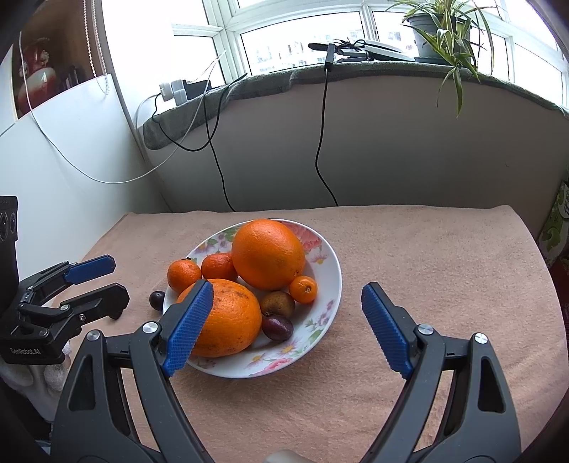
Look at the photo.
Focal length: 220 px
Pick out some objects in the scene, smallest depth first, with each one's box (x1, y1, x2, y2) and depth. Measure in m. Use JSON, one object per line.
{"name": "large orange fruit", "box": [177, 279, 262, 358], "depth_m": 0.136}
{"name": "dark purple grape", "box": [262, 315, 294, 342], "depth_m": 0.153}
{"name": "floral plate", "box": [163, 219, 342, 379], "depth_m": 0.161}
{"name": "brown round fruit", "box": [260, 291, 296, 318], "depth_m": 0.174}
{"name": "large orange fruit", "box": [232, 219, 305, 291], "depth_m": 0.179}
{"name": "brown round fruit", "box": [167, 258, 202, 294], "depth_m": 0.191}
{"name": "brown round fruit", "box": [201, 253, 238, 281], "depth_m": 0.208}
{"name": "dark purple grape", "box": [149, 291, 165, 312], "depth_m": 0.218}
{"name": "black cable", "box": [333, 39, 367, 51], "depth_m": 0.338}
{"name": "white power adapter", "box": [159, 79, 188, 106], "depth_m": 0.416}

